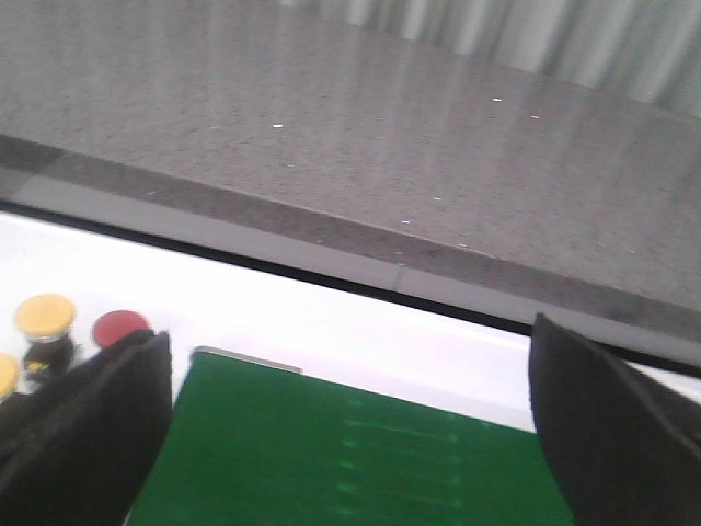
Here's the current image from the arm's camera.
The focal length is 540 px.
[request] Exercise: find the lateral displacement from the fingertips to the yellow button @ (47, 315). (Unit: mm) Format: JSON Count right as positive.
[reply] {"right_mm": -208}
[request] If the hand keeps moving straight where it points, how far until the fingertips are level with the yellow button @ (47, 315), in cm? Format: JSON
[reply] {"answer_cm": 24.4}
